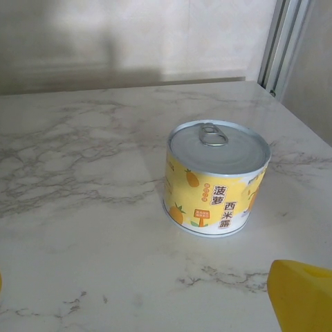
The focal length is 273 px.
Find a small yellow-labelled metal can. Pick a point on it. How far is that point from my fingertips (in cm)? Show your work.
Where the fingertips would meet: pixel (134, 273), depth: about 9.3 cm
Small yellow-labelled metal can: pixel (218, 179), depth: about 17.7 cm
Forward = object depth - fingertip depth = 17.7 - 9.3 = 8.4 cm
Right of the fingertips: about 5.6 cm
Down from the fingertips: about -2.9 cm
Straight-line distance = sqrt(forward^2 + right^2 + down^2) = sqrt(8.4^2 + 5.6^2 + (-2.9)^2) = 10.5 cm
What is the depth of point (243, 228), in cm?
21.9
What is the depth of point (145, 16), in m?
0.415
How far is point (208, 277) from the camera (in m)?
0.187
